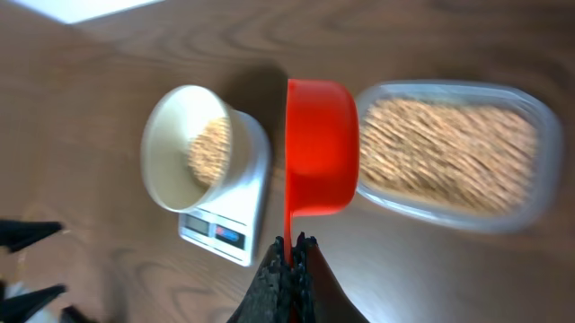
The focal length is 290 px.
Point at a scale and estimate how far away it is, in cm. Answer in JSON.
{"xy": [220, 224], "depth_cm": 44.2}
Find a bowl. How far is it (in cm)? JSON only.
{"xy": [454, 92], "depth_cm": 25.1}
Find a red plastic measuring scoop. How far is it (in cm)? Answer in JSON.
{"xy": [322, 128], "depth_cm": 9.5}
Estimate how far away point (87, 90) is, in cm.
77.4
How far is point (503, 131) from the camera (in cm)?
24.2
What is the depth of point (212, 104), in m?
0.41
